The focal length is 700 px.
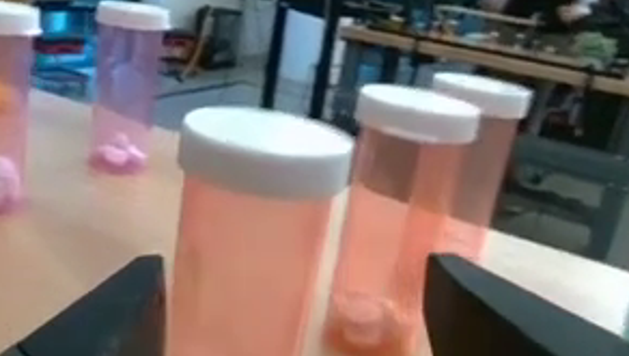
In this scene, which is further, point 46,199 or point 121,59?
point 121,59

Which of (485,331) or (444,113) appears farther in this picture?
(444,113)

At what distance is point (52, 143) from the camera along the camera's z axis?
0.278 m

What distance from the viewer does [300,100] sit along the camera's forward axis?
4.308 meters

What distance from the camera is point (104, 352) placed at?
7.1 centimetres

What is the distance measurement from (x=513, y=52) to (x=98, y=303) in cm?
286.3

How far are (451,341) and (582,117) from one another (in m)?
3.209

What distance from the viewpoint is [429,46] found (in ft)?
9.350

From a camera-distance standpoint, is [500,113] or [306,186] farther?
[500,113]

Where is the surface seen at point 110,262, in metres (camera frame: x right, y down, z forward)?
(-0.057, 0.023, 0.191)

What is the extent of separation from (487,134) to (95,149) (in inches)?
5.80

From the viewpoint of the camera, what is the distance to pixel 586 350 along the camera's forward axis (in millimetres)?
76

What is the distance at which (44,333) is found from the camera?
0.075 m

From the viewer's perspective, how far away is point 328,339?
0.568 feet

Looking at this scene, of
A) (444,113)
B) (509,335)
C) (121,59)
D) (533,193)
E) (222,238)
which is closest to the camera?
(509,335)

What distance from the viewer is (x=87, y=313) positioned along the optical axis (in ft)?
0.265

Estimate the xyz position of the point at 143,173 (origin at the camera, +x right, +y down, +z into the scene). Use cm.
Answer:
(-6.6, -0.2, 26.4)

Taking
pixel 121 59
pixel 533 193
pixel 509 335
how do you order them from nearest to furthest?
1. pixel 509 335
2. pixel 121 59
3. pixel 533 193

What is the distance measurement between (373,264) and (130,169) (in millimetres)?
131

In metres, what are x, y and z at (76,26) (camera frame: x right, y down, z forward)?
(-1.449, -0.918, 4.095)

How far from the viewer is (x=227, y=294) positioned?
0.106m

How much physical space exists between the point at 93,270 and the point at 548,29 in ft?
9.825
